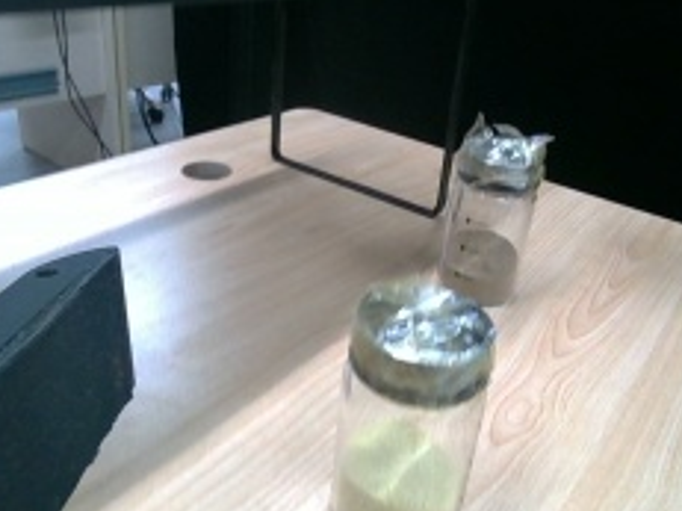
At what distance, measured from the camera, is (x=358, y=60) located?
149.1 centimetres

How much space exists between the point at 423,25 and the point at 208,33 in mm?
622

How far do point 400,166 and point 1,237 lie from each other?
0.45 meters

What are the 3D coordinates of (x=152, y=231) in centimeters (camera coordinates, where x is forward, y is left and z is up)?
(57.8, 16.9, 2.1)

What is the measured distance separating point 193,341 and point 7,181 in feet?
5.87

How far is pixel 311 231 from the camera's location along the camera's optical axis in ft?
1.99

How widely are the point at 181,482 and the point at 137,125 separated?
1.91 meters

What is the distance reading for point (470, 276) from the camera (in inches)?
20.09

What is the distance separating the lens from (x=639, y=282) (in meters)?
0.58

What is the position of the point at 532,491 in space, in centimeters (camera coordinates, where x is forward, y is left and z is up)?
(34.8, -10.4, -12.7)

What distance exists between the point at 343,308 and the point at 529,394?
5.90 inches

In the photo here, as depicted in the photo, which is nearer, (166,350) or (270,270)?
(166,350)

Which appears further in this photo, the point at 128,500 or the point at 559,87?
the point at 559,87

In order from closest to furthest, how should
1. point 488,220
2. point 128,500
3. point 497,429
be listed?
1. point 128,500
2. point 497,429
3. point 488,220

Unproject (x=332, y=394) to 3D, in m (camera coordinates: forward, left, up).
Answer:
(0.405, 0.005, -0.087)

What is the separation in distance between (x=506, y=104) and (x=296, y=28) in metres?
0.58

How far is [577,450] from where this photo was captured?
14.89 inches

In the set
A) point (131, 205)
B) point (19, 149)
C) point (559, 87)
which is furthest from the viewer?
point (19, 149)

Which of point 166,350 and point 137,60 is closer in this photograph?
point 166,350

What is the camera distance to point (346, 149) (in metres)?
0.83

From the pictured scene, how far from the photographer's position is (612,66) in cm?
114.0

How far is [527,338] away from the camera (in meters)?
0.48

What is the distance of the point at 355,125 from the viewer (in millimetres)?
926
